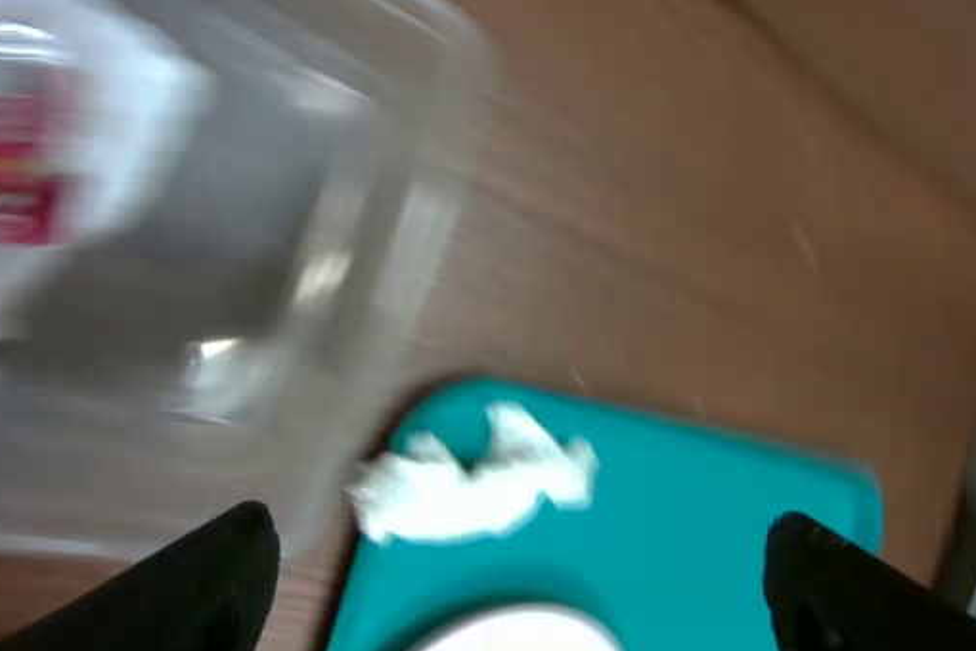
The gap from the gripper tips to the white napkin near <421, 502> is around 21 cm.
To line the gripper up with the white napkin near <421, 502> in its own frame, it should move 5 cm left and 14 cm down.
